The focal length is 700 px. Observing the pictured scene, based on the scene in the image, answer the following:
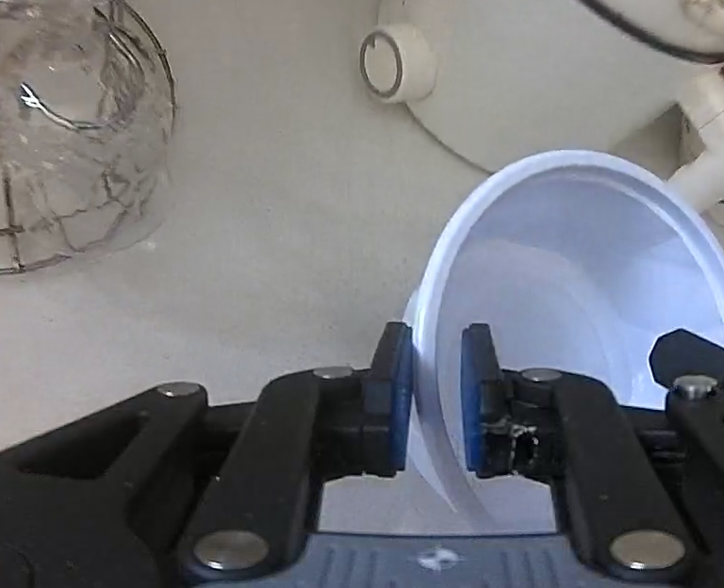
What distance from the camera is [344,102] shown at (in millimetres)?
357

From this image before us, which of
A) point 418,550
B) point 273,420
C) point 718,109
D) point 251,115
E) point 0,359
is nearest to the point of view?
point 418,550

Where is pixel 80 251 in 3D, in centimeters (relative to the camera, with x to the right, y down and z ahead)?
(-11.8, -1.4, 28.0)

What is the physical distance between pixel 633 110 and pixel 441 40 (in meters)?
0.098

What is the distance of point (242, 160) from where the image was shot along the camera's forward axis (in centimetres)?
32.3

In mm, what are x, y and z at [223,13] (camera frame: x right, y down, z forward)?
(-76, -145, 349)

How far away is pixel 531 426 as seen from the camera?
0.109 metres

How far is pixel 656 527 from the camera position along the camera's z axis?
0.213 feet

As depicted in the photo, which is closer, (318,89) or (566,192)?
(566,192)

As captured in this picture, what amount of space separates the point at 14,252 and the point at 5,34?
111 mm

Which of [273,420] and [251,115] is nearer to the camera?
[273,420]

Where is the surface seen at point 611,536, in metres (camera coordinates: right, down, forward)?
(0.024, 0.025, 0.064)

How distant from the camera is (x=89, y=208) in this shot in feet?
0.939

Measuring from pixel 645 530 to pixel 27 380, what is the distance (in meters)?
0.249

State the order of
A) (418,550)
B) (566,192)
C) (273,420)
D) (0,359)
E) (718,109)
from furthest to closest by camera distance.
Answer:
(718,109) → (0,359) → (566,192) → (273,420) → (418,550)

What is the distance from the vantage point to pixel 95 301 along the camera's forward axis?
277 millimetres

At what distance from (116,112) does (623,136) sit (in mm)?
244

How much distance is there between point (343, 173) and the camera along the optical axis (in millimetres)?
341

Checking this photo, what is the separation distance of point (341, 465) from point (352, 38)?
0.316 metres

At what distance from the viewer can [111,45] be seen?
21.0 cm

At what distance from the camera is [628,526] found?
66 millimetres

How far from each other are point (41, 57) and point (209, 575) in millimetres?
190
